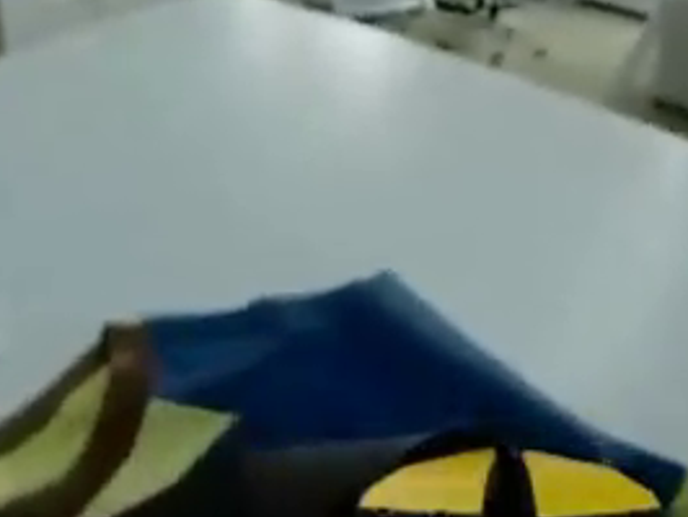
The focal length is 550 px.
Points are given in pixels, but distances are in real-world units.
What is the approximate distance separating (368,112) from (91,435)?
289 millimetres

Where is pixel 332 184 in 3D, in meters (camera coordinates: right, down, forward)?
(-0.007, -0.041, 0.307)

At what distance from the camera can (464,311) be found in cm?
22.2

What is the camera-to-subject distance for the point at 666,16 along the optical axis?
62.59 inches

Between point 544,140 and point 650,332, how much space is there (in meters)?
0.18

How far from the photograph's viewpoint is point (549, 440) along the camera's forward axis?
0.16 meters

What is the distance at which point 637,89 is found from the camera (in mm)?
2329

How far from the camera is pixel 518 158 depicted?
32.3cm

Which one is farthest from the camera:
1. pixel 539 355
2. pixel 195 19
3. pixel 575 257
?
pixel 195 19

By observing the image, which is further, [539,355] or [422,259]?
[422,259]

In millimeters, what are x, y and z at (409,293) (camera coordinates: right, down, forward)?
(27, 14, 226)

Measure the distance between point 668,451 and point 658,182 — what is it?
0.20 m

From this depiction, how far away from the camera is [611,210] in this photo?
27.4 cm

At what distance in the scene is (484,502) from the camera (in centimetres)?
9.1

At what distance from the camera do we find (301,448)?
0.17 metres

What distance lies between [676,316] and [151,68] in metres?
0.49

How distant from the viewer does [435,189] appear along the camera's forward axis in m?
0.30

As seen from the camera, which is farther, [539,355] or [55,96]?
[55,96]

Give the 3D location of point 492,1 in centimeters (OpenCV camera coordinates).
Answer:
(77.6, -145.7, 277.6)

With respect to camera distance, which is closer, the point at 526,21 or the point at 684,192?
the point at 684,192

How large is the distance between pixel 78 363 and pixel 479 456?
16.7 cm

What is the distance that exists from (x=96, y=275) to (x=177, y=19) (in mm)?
501

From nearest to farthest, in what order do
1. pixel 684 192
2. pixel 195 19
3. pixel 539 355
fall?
pixel 539 355, pixel 684 192, pixel 195 19
